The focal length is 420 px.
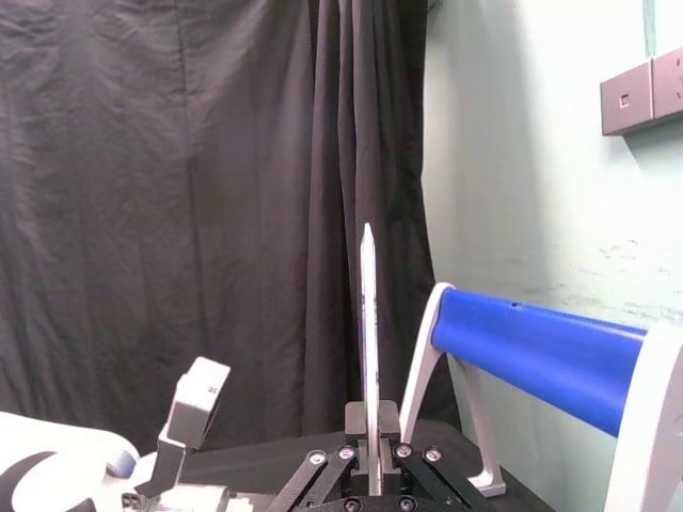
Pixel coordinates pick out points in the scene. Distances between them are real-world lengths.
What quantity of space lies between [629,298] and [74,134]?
1.47m

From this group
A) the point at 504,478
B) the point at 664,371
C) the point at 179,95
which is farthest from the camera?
the point at 179,95

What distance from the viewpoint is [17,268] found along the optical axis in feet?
4.19

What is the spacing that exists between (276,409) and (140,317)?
488mm

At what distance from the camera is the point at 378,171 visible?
91.9 cm

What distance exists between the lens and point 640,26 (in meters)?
0.63

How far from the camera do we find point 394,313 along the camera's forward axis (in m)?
0.97

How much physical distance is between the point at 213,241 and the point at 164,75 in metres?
0.50

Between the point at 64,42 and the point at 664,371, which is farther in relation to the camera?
the point at 64,42

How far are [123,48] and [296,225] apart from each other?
74.5cm

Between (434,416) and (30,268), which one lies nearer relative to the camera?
(434,416)

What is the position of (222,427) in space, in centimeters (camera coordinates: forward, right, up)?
(121.0, -35.6, -47.6)

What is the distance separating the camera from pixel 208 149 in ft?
3.92

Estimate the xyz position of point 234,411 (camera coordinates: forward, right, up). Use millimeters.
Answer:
(1201, -320, -426)

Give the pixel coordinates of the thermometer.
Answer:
(369, 320)

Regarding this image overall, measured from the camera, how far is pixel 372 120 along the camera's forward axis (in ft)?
2.97

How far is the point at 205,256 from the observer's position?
1.20 metres

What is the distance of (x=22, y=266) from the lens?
1.28 m
